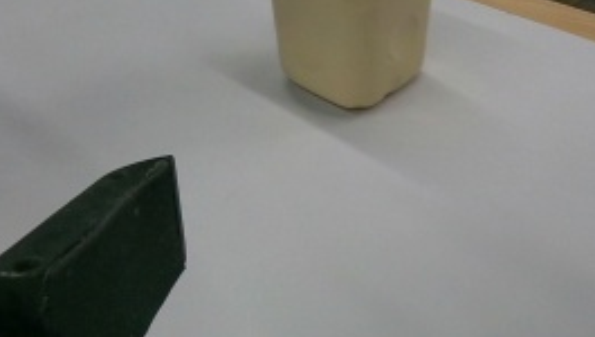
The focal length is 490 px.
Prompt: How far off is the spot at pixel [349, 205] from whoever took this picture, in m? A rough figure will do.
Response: About 0.26 meters

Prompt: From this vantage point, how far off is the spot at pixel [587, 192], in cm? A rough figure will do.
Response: About 25 centimeters

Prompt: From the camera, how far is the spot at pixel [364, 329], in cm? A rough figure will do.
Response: About 21 centimeters

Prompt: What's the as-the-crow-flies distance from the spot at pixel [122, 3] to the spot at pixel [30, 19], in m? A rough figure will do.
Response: About 0.08 meters

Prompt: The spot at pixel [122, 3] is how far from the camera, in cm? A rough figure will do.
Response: About 46 centimeters

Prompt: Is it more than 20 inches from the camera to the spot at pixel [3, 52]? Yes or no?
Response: No

